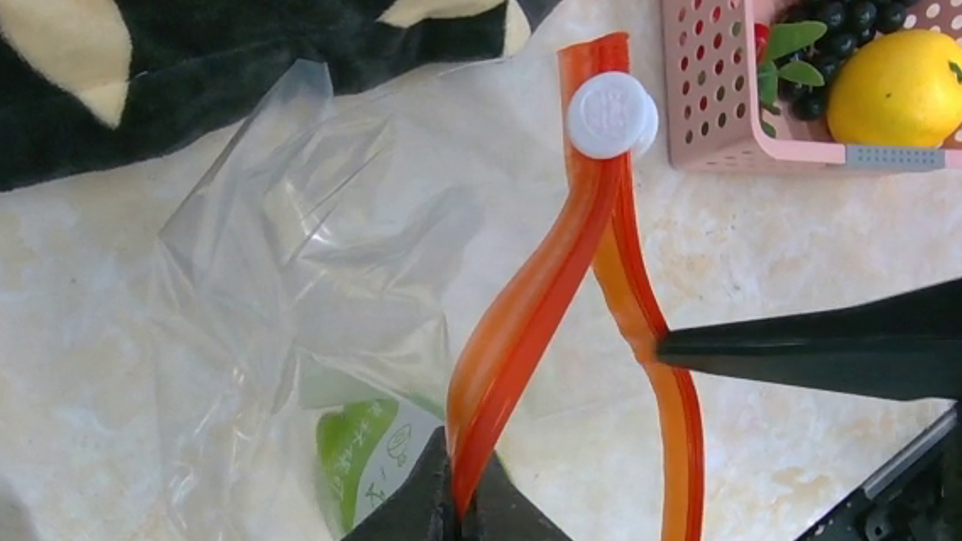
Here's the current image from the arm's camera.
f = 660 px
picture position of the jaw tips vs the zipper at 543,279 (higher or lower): lower
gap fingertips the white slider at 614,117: 7.5 centimetres
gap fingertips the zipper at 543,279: 4.8 centimetres
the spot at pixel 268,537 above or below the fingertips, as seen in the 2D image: below
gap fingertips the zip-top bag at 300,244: 23.4 centimetres
